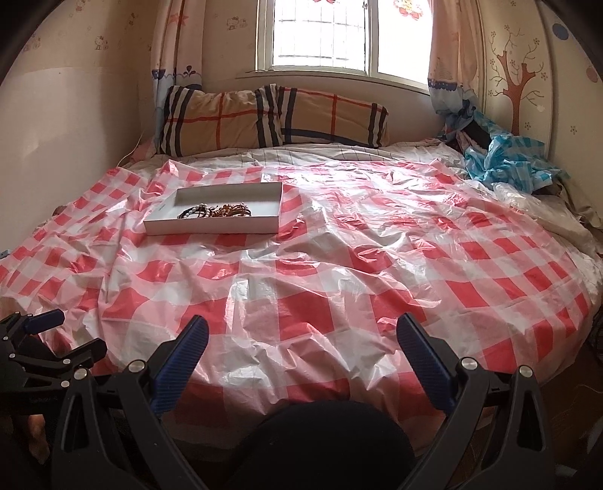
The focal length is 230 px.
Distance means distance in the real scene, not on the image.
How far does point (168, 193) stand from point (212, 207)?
12.37 inches

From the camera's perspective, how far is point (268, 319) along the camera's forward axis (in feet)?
0.789

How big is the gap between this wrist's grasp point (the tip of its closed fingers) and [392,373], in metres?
0.115

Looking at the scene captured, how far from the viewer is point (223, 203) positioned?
1.742 feet

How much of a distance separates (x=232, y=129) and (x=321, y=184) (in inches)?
24.81

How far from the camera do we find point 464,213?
0.461 m

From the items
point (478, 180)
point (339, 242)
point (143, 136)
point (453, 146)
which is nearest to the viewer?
point (339, 242)

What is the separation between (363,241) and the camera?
0.371 meters

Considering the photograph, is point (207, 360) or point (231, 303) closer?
point (207, 360)

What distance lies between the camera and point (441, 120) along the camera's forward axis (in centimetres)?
113.9

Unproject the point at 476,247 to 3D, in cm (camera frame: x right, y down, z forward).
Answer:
(33.2, -0.9, 35.1)

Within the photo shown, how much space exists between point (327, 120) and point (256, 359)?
44.57 inches

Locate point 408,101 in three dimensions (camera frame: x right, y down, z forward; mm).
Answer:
(641, -912, 1076)

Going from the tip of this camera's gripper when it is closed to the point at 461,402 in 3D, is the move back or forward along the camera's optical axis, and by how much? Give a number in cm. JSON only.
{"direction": "back", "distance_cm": 8.2}

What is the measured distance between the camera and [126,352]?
0.536 ft

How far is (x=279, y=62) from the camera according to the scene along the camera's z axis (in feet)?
3.674

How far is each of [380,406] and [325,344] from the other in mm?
80

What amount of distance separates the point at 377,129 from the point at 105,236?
126.7 cm

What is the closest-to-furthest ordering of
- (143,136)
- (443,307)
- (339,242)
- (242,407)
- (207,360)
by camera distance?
1. (242,407)
2. (207,360)
3. (443,307)
4. (339,242)
5. (143,136)

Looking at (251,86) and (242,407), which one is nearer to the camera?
(242,407)

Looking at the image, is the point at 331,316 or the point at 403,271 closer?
the point at 331,316

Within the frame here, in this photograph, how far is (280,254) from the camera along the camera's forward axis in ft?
1.217

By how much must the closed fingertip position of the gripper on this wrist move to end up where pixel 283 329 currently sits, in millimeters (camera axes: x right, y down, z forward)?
(-21, 44, 102)

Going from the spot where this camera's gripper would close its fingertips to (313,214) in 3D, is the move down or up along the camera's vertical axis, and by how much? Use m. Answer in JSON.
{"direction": "up", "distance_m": 0.108}

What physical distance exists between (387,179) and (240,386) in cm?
71.3

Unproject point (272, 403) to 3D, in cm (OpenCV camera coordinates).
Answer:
(-2.5, 12.6, 16.3)

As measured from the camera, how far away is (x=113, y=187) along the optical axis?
0.648m
